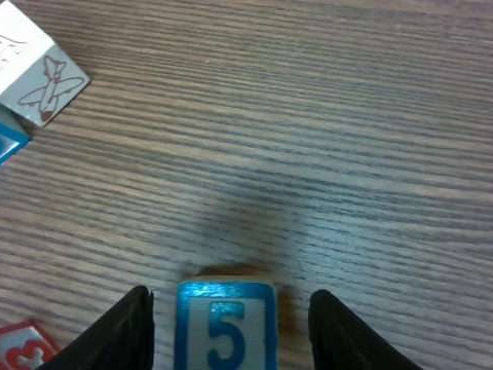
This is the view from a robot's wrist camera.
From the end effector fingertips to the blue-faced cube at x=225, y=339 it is one centimetre.
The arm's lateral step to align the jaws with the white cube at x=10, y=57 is nine centimetres left.
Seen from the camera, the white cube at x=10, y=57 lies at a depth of twelve centimetres.
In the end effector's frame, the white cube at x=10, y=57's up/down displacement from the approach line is six centimetres up.
